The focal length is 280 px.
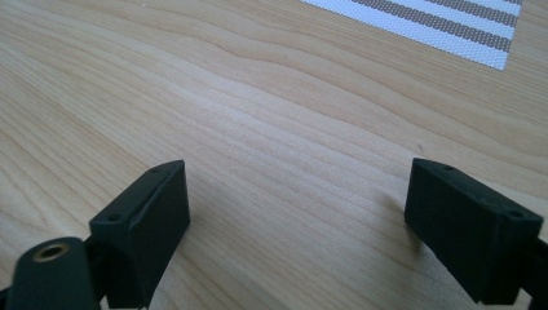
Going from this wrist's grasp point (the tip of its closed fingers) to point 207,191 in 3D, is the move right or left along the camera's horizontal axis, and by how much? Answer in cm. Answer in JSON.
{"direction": "left", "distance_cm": 3.4}

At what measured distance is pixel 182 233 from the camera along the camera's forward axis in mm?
92

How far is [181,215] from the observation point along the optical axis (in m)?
0.084

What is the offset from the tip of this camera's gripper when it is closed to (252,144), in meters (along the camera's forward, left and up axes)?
(0.004, 0.017, 0.011)

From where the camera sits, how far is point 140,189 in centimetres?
6.9

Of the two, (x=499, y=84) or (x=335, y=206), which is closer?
(x=335, y=206)

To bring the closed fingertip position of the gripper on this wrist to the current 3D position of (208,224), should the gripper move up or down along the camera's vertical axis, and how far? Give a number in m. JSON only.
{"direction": "down", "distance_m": 0.018}

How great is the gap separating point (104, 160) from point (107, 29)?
0.083 m

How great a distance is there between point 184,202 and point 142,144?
4.6cm

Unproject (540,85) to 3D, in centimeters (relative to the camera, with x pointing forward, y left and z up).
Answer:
(13.0, -12.4, 3.2)

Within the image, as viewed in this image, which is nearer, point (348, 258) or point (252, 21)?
point (348, 258)

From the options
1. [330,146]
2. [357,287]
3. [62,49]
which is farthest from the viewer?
[62,49]

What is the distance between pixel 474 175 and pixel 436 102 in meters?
0.036

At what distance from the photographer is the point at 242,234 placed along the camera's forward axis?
9.8 cm

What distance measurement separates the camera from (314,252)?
0.313 ft

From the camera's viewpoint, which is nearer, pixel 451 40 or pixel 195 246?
pixel 195 246

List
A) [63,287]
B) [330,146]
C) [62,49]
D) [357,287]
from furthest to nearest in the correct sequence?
[62,49] > [330,146] > [357,287] > [63,287]

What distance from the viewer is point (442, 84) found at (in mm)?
131

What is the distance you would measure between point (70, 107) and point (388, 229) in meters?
0.143

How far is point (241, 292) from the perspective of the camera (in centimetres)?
9.0

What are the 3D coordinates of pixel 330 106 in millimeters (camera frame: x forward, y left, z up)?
(125, -25, 21)

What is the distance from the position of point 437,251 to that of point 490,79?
103 millimetres

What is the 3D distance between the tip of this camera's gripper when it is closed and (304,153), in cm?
0.8

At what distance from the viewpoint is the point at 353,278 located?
0.091m

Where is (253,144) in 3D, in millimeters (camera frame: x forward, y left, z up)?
(116, 8, 4)

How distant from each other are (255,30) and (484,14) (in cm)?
12.7

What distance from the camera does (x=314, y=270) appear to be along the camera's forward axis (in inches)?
3.64
